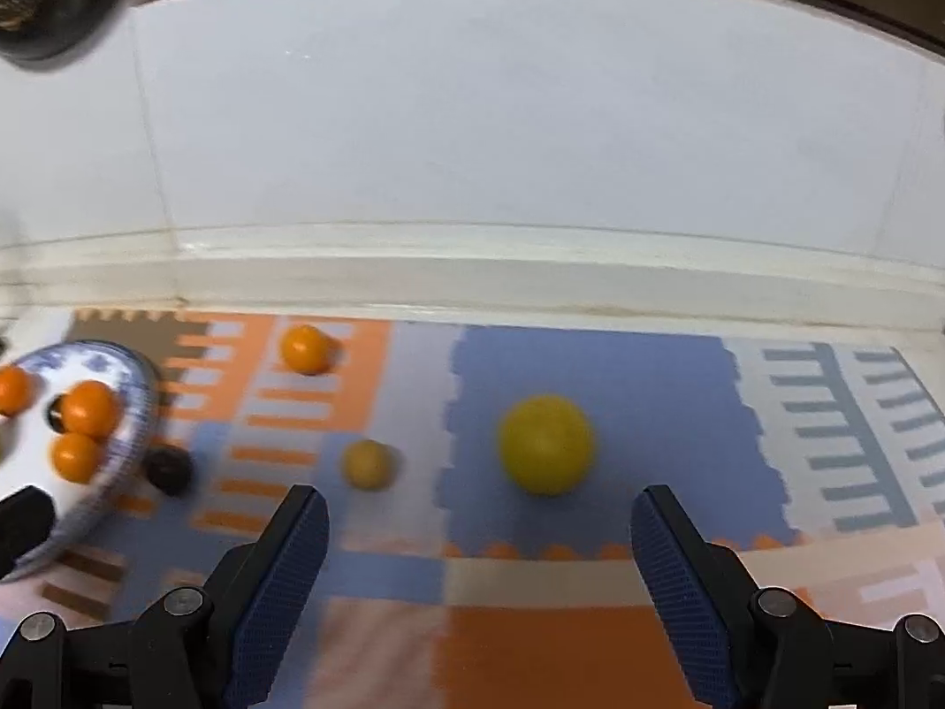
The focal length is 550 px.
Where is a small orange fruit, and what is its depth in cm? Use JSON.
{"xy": [90, 408], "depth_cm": 26.5}
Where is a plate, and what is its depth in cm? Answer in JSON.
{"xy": [61, 364], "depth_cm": 32.9}
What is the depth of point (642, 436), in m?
0.30
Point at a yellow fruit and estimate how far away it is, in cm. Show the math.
Position in the image: (547, 437)
Endpoints: (546, 395), (546, 495)
Apparent span = 495 − 395 = 100 px
Real span ≈ 4.8 cm
Distance from the camera = focal length × real span ÷ apparent span = 550 × 4.8 ÷ 100 = 26.4 cm
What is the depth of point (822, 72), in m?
0.29
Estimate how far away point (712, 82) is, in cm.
30.4
